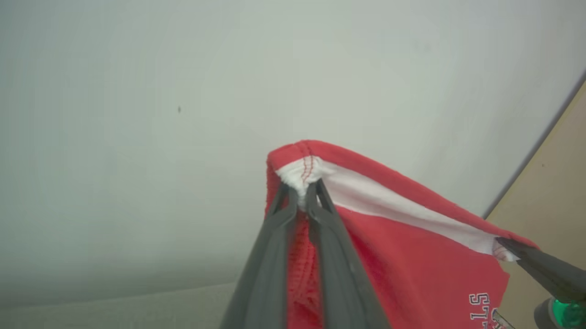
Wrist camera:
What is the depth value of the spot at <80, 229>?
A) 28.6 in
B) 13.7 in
B
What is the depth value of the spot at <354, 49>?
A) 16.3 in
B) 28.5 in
A
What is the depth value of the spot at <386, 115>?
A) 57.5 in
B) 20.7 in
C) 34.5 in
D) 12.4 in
B
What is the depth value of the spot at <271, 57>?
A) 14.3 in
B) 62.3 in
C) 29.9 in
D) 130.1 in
A
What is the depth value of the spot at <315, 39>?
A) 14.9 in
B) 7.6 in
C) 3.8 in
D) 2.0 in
A
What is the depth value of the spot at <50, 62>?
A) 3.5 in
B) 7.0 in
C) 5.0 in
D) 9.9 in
D
